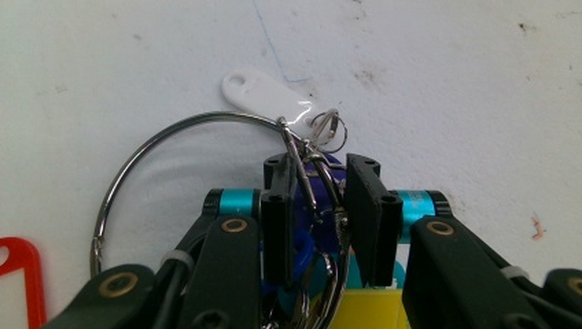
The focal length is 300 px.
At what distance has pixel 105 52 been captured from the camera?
0.135 meters

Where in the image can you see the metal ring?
[137,155]

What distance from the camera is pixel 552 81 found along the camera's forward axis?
7.12 inches

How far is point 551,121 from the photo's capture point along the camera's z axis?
0.551ft

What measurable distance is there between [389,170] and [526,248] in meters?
0.072

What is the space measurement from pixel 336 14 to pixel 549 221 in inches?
6.02

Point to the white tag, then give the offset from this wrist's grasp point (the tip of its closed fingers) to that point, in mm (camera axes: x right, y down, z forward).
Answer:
[265,96], offset (-22, -40, 27)

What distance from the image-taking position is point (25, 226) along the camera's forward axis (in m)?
0.104

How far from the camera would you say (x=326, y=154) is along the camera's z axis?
11.8 centimetres

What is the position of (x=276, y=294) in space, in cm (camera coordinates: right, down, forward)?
(-0.4, 3.4, 7.8)

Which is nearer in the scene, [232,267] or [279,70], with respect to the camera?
[232,267]

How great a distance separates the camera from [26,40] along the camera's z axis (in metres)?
0.130

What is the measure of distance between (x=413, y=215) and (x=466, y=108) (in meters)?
0.112

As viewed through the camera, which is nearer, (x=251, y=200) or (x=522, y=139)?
(x=251, y=200)

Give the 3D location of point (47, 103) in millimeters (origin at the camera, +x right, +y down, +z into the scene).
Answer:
(-100, -25, 122)

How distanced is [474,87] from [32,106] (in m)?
0.215

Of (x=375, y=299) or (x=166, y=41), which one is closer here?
(x=375, y=299)

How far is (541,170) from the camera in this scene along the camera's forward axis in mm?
154

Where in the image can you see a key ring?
[170, 147]

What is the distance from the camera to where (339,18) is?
0.168 m
